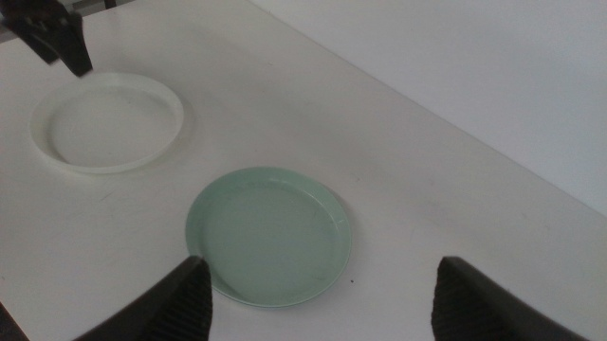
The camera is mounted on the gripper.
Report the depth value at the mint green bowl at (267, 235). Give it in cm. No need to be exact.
50
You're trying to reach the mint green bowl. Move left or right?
left
